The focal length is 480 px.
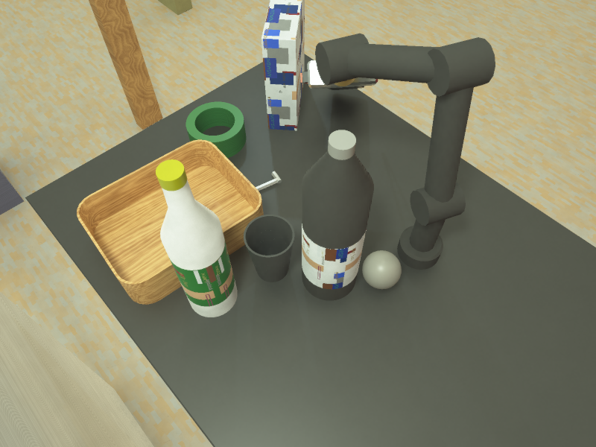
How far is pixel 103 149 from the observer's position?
2.18 metres

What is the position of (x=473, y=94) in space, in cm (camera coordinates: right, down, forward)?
(87.3, -64.3, 237.5)

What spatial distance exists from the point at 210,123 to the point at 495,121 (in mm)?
1740

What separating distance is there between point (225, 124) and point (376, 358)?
0.55 metres

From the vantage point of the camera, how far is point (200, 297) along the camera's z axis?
0.68 meters

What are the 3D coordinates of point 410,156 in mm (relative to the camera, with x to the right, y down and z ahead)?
(217, -130, 919)

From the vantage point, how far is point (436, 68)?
1.744ft

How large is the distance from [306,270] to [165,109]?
1.86 metres

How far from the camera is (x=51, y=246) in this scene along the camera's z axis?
1889 mm

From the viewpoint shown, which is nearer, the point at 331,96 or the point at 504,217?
the point at 504,217

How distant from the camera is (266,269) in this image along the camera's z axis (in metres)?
0.72

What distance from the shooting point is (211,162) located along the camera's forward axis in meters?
0.89

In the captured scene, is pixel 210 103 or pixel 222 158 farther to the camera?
pixel 210 103

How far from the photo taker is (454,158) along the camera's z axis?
605mm

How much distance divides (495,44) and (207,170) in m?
2.29

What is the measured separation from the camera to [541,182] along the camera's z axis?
6.738 ft

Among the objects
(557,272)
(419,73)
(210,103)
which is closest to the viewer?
(419,73)
